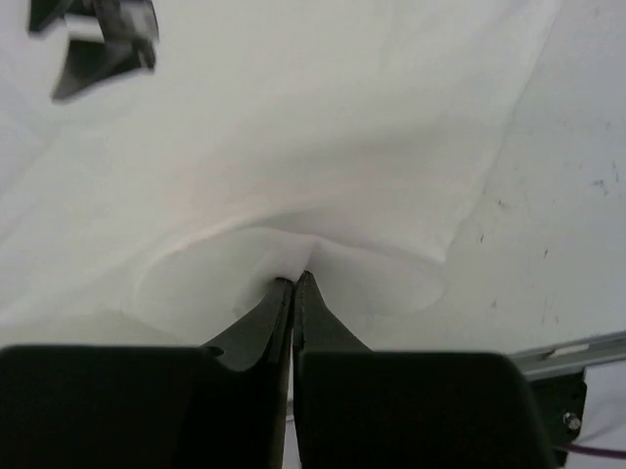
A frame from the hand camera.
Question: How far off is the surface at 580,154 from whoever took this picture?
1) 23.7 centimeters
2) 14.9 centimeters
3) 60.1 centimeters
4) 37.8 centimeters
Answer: 1

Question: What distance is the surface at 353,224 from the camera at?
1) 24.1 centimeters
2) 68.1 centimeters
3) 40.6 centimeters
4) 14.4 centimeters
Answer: 1

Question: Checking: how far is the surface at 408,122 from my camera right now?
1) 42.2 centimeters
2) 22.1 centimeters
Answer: 2

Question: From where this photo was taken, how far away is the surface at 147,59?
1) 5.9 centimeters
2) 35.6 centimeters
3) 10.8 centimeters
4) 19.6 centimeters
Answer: 4

